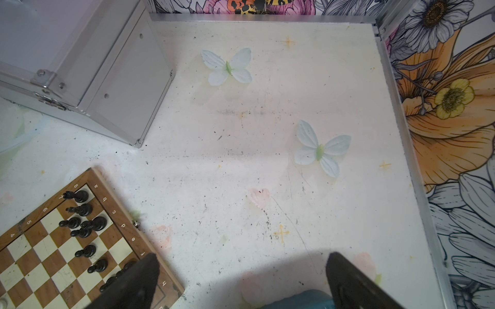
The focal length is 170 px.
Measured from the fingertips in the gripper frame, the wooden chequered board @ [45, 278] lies 279 millimetres to the left, 159 millimetres down and 92 millimetres forward.
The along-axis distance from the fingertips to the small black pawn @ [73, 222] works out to 133 millimetres.
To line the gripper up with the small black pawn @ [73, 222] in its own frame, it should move 249 millimetres to the left and 101 millimetres down.
